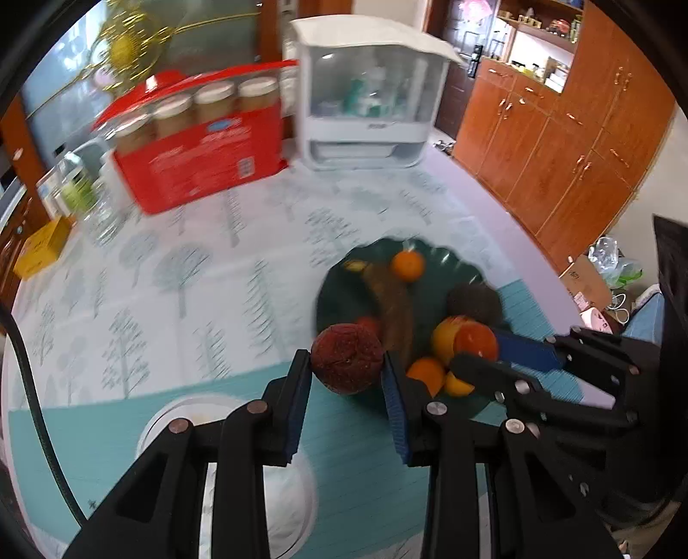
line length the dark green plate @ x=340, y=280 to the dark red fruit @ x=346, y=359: 200 millimeters
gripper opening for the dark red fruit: 31 millimeters
